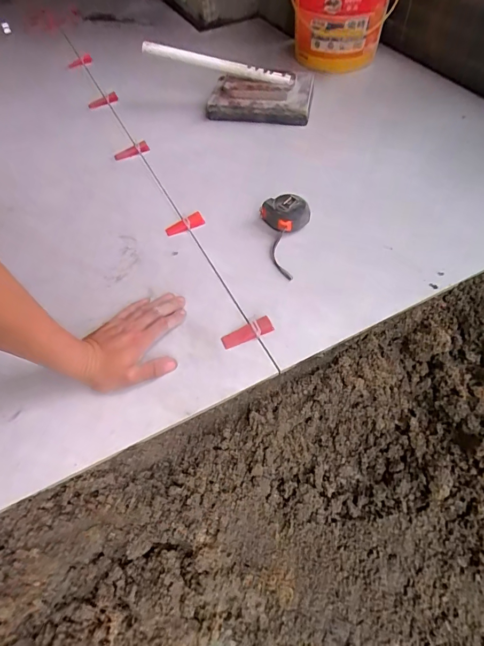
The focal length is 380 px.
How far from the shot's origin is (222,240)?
0.640 meters

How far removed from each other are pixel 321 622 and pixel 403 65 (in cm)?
105.4

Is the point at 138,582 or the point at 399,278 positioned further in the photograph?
the point at 399,278

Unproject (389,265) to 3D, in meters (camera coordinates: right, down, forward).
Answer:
(0.232, -0.090, 0.598)

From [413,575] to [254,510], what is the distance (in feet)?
0.665

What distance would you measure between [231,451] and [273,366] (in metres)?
0.124

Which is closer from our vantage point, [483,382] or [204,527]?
[204,527]

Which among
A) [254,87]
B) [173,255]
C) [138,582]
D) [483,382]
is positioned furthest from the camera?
[254,87]

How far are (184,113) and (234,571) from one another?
966mm

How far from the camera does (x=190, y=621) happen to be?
446mm

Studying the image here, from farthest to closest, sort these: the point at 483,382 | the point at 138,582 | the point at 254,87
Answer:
the point at 254,87
the point at 483,382
the point at 138,582

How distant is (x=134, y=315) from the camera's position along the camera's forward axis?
534 mm

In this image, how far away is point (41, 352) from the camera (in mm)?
424

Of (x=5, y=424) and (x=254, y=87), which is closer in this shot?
(x=5, y=424)

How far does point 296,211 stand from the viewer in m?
0.617

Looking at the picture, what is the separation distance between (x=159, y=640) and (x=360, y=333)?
45.1 centimetres

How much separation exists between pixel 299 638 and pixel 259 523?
0.124 metres

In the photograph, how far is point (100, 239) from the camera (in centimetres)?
67.3

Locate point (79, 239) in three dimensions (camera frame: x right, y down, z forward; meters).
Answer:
(-0.294, -0.151, 0.686)

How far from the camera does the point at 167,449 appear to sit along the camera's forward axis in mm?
498

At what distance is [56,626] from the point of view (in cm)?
43.9

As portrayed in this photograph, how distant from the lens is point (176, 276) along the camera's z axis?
0.603 meters

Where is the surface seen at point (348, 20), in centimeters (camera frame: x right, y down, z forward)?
(23.2, -66.3, 83.1)
